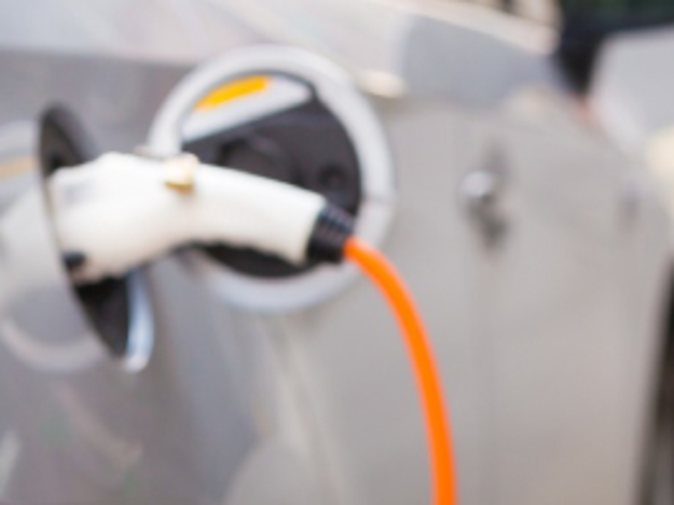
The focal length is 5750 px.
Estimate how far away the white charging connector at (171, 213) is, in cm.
341.6
